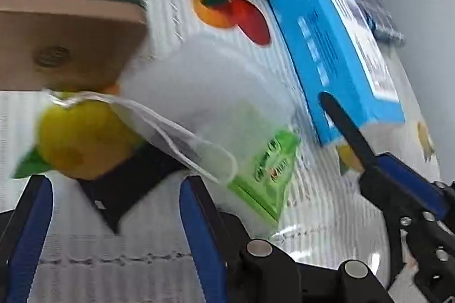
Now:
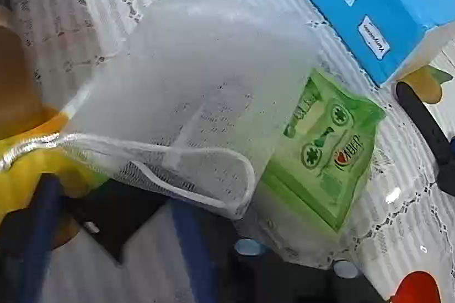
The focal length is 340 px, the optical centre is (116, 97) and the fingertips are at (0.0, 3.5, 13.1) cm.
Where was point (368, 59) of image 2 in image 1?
[321, 124]
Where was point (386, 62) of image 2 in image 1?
[333, 131]
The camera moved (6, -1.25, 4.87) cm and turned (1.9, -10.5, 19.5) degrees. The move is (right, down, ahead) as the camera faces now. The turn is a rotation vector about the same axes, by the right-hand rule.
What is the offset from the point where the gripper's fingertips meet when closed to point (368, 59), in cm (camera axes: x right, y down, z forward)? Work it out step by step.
In image 1: (321, 124)
Lens distortion: too large to triangulate
Estimated depth ≈ 15.4 cm
Right of the camera ≈ 14.4 cm
Down from the camera ≈ -2.2 cm
Offset = (right, down, depth) - fingertips = (14.4, -2.2, 15.4) - (0.0, 3.5, 13.1) = (14.4, -5.7, 2.3) cm
If I closed now, would that point be between the fingertips? no
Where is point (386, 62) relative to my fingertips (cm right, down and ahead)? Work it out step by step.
In image 1: (333, 131)
Lens distortion: too large to triangulate
Estimated depth ≈ 14.0 cm
Right of the camera ≈ 14.6 cm
Down from the camera ≈ -1.9 cm
Offset = (right, down, depth) - fingertips = (14.6, -1.9, 14.0) - (0.0, 3.5, 13.1) = (14.6, -5.4, 0.9) cm
If I closed now, would that point be between the fingertips? no
